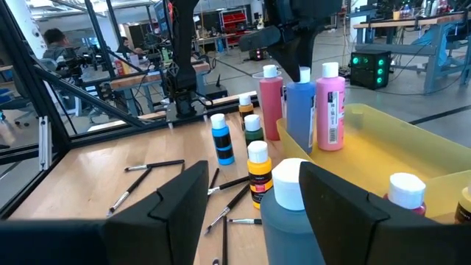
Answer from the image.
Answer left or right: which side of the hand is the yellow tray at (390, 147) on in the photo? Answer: Right.
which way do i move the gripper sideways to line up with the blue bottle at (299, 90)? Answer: Right.
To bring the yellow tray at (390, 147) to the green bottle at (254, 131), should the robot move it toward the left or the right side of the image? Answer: Left.
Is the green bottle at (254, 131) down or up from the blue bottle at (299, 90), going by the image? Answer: Down.
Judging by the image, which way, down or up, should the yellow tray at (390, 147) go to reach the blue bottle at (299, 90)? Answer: Up.
